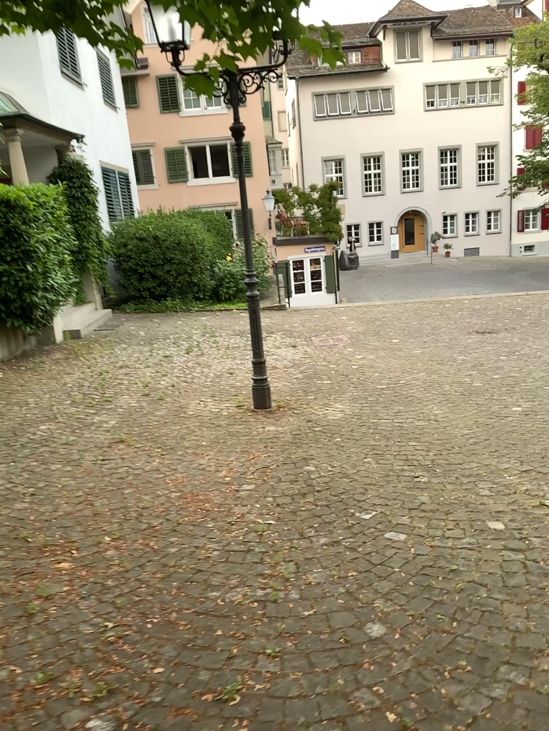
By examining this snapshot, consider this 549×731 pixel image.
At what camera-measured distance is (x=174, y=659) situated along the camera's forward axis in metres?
2.30

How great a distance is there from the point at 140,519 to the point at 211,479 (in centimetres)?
67

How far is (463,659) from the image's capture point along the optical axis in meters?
2.19

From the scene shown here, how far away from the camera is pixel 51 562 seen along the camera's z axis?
3.11 m

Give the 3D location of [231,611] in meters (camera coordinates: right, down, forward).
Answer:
(-0.19, 1.05, 2.58)

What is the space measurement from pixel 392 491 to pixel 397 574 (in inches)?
38.6

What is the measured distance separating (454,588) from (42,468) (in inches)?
123

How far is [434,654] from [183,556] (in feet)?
4.42

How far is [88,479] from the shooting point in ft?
13.8

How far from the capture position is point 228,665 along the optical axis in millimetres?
2244

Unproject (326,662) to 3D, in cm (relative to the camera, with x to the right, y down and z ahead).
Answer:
(18, 109, 222)

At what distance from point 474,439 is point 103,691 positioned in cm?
325

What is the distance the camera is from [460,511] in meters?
3.38

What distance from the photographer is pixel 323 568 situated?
2871 mm

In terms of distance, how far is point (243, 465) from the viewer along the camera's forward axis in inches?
170

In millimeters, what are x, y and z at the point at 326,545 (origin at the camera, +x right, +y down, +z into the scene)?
(255, 924, 3090)

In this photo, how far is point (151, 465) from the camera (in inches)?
174
